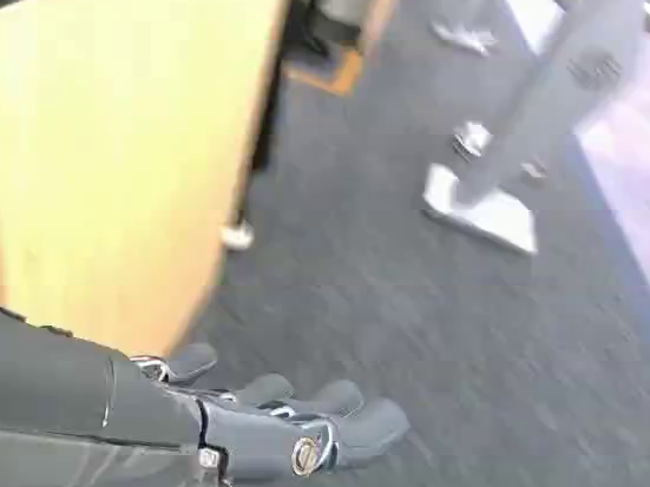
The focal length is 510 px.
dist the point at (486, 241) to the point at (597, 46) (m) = 0.63
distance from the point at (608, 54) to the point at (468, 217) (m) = 0.60
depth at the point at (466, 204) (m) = 1.69
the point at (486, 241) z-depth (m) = 1.69
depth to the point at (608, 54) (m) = 1.28
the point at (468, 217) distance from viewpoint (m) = 1.71
